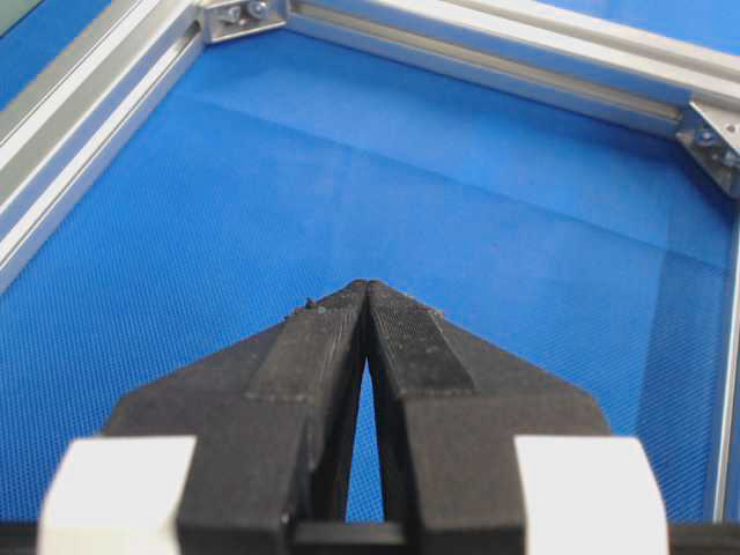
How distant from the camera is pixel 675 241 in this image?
275 millimetres

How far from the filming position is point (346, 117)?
0.306 metres

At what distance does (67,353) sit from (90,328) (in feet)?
0.035

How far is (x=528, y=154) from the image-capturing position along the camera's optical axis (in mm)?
299

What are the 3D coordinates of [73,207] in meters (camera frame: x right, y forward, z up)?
(-0.103, 0.267, 0.024)

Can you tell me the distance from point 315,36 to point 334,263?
0.129 metres

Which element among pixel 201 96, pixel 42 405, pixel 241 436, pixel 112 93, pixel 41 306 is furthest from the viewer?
pixel 201 96

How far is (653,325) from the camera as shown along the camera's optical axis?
0.822ft

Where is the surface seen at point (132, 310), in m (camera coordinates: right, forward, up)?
(-0.074, 0.243, -0.013)

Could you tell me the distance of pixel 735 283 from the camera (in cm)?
25.8

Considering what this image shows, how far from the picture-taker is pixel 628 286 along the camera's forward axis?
260 mm

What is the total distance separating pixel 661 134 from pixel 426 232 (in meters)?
0.117

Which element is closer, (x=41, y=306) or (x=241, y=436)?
(x=241, y=436)

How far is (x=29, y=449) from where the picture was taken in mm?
212

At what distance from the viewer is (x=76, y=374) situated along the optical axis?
227 millimetres

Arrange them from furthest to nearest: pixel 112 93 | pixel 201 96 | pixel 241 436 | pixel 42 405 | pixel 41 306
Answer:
pixel 201 96
pixel 112 93
pixel 41 306
pixel 42 405
pixel 241 436

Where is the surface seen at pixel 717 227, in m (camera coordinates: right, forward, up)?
(0.138, 0.281, 0.017)

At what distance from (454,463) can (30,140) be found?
0.759 feet

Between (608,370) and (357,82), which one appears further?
(357,82)

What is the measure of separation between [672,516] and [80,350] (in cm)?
18.5

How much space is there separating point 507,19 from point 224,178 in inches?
5.51

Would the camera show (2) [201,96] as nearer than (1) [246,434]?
No

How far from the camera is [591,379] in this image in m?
0.236
